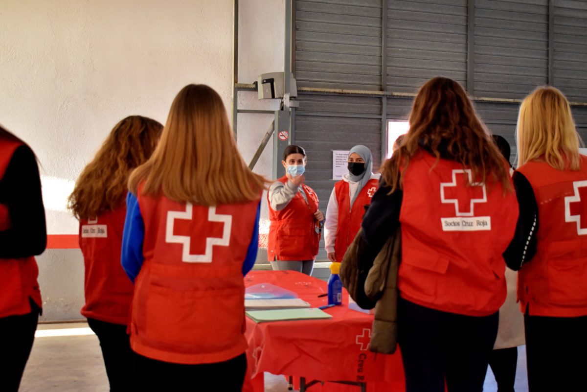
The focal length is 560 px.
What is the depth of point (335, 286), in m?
2.500
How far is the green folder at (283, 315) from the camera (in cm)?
230.1
